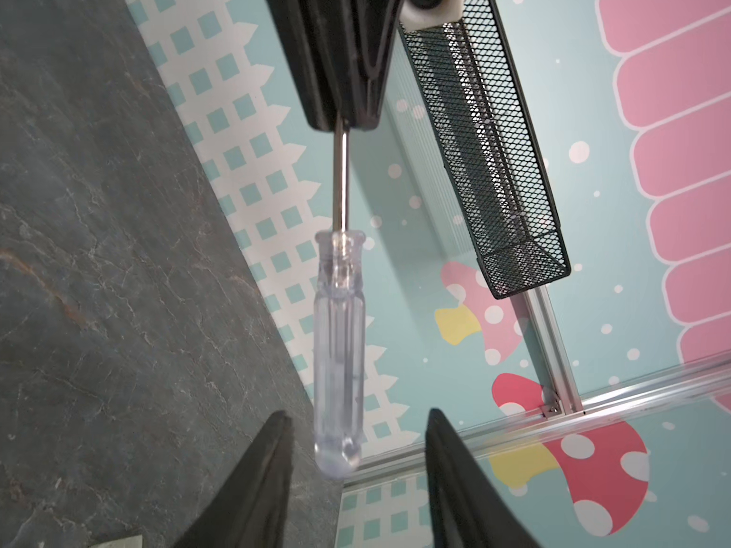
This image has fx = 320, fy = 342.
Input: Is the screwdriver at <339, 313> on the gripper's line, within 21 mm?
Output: no
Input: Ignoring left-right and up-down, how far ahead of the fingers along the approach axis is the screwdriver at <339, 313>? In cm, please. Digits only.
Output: 1.2
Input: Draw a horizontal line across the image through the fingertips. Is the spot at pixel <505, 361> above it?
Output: yes
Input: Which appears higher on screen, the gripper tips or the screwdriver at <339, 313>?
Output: the screwdriver at <339, 313>
